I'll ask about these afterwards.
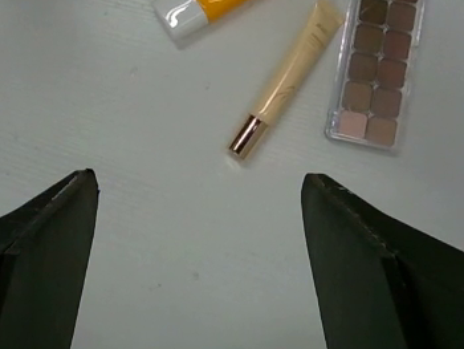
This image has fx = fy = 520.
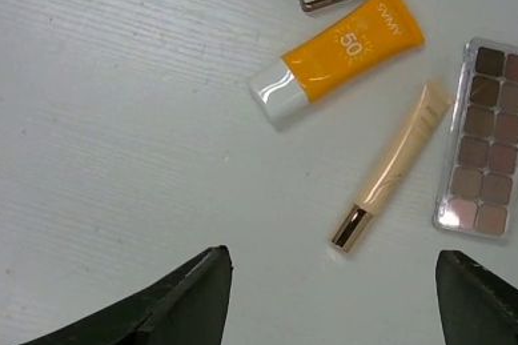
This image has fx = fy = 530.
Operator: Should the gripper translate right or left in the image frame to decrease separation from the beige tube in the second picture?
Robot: Right.
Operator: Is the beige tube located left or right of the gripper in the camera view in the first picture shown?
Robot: Right.
